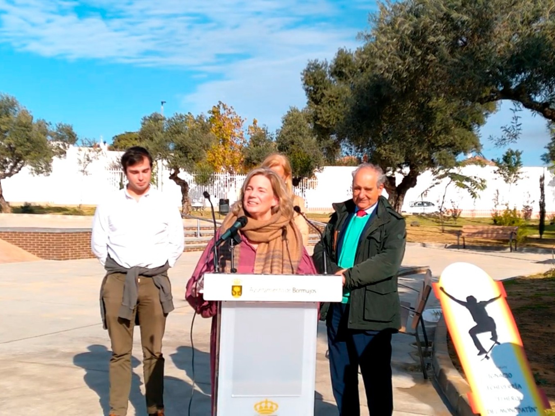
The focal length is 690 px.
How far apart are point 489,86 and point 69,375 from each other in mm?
5474

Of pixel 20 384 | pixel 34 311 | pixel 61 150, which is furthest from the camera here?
pixel 61 150

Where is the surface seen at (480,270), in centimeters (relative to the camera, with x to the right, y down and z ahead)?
(140, 43, 472)

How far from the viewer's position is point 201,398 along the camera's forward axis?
5473mm

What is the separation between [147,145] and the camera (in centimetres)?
3745

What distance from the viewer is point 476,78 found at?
307 inches

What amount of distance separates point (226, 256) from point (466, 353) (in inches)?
72.9

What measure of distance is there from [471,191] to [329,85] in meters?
13.4

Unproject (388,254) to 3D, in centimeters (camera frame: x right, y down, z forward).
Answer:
(64, 27, 395)

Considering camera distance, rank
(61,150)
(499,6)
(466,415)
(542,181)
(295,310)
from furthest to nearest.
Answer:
1. (61,150)
2. (542,181)
3. (499,6)
4. (466,415)
5. (295,310)

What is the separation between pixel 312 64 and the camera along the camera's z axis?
29.6 meters

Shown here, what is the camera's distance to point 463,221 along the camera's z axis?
39904mm

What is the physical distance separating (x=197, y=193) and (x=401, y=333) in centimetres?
3065

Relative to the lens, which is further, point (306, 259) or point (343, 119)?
point (343, 119)

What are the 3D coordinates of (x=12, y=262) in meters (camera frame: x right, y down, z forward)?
(-5.98, 1.23, 15.74)

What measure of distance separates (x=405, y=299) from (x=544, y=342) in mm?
3858

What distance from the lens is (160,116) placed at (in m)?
41.0

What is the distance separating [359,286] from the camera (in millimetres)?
3879

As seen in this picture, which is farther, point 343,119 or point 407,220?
point 407,220

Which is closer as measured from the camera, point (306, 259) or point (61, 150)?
point (306, 259)

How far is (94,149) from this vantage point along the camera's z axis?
43906 mm

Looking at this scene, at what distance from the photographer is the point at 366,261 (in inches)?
154

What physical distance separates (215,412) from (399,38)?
635 centimetres
